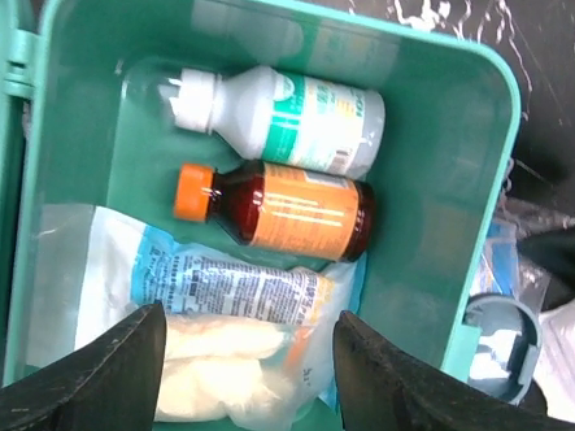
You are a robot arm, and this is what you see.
How far is the kit at pixel (418, 278) from the end of the gripper fingers (inches)? Say it as you would aloud.
Four inches
Within 1.1 inches, is the end effector aimed at the orange cap at pixel (194, 192)? Reply YES or NO.
NO
how much distance between gripper fingers and the white bottle at pixel (282, 120)
Give it in inches. Say it as you would aloud.
Five inches
